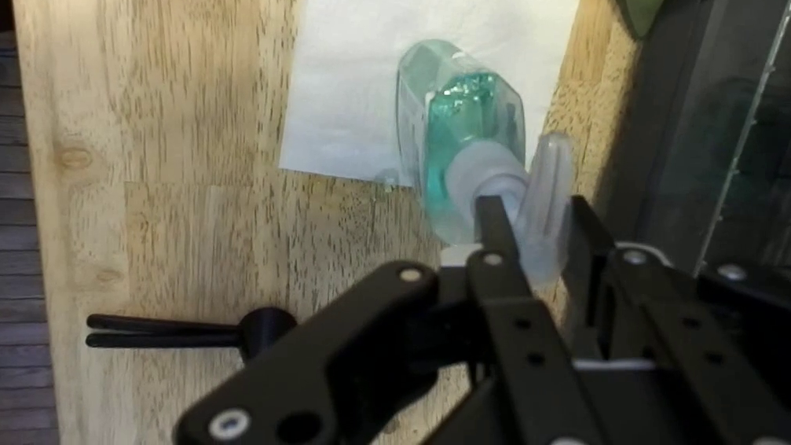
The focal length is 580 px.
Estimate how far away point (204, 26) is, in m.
0.28
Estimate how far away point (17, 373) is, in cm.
128.9
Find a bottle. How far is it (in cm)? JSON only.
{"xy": [462, 145], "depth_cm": 19.9}
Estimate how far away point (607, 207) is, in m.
0.35
